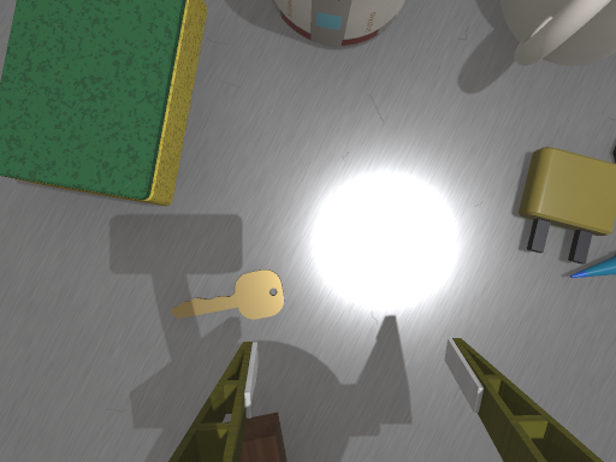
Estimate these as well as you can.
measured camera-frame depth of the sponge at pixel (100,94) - 16.2 cm
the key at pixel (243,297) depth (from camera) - 19.2 cm
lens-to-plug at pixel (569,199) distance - 18.5 cm
